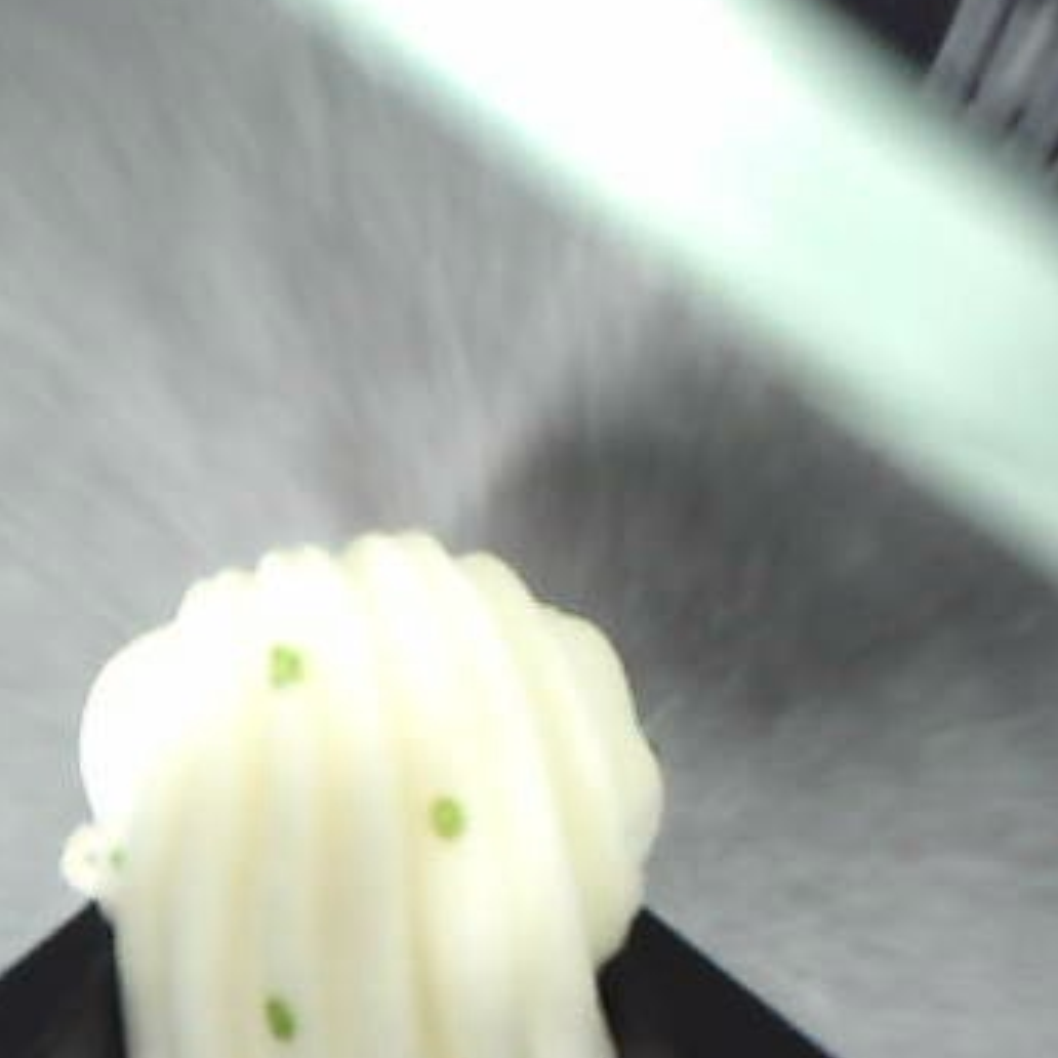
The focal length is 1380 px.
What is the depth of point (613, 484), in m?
0.181
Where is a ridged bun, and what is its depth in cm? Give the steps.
Pixel: (358, 884)
Opposite edges: (66, 851), (626, 935)
Size in pixels = √((626 − 66)² + (935 − 851)²) = 566 px
Real size ≈ 4.4 cm
Distance = focal length × real size / size in pixels = 1380 × 4.4 / 566 = 10.7 cm
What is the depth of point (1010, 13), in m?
0.114
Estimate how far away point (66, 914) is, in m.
0.202
